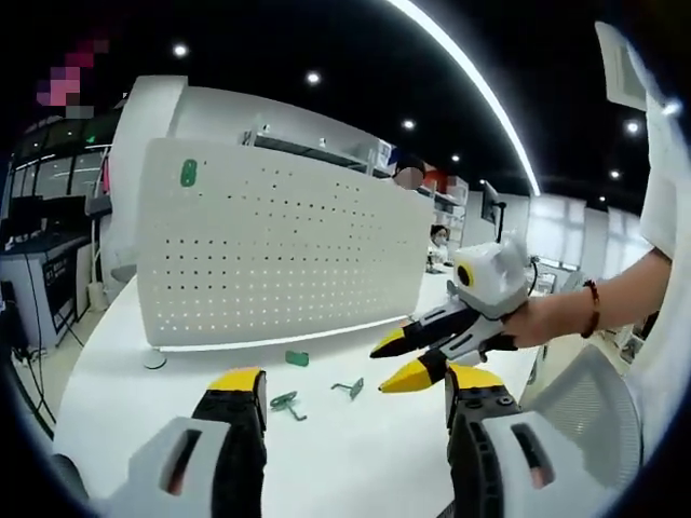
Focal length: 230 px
From the viewpoint of this photo, the white table seen at column 356, row 453 is 0.206 m away.
The pegboard seen at column 281, row 244 sits 0.404 m from the camera.
The actual distance between the green hooks seen at column 287, row 403 and the pegboard seen at column 281, row 244 is close to 0.271 m.
The picture puts the spot at column 267, row 445 at a depth of 0.194 m.
The real-world distance between the spot at column 330, row 400 and the white table seen at column 356, row 453 is approximately 0.104 m.
The z-distance from the camera to the green hooks seen at column 287, row 403 is 0.274 m.
Of the spot at column 330, row 400 and the spot at column 407, row 247, the shallower in depth is the spot at column 330, row 400.
The difference in camera distance, the spot at column 335, row 132 minus the spot at column 417, row 412, is 2.695 m.
